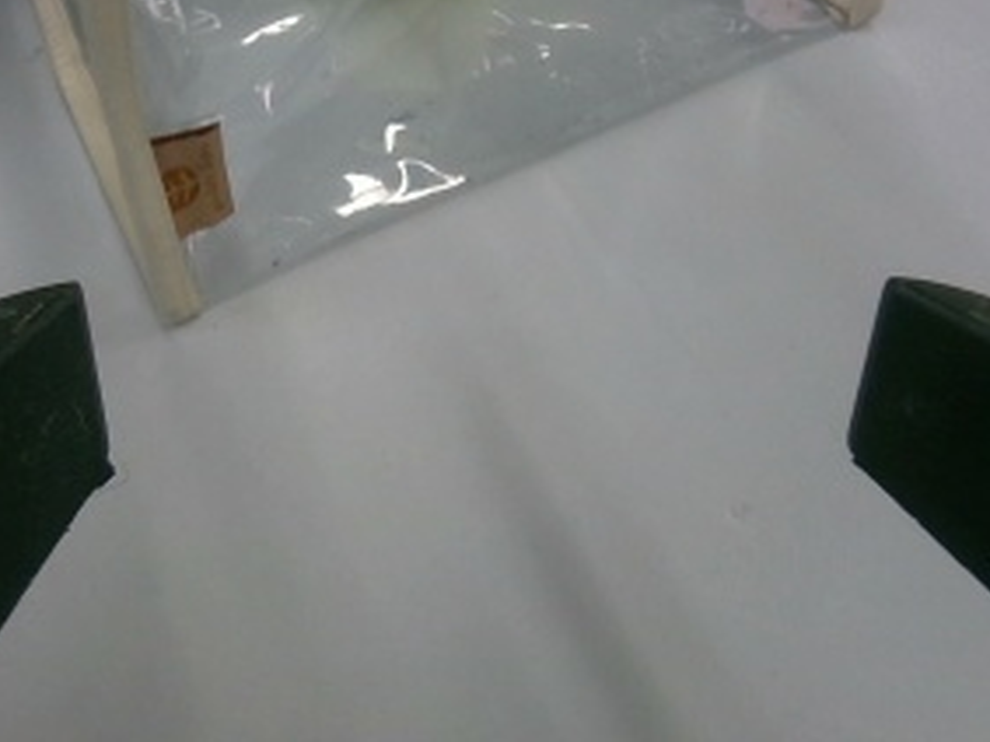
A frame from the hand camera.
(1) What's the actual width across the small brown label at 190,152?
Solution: 1.6 cm
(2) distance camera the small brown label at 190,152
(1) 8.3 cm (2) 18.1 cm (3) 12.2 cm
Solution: 2
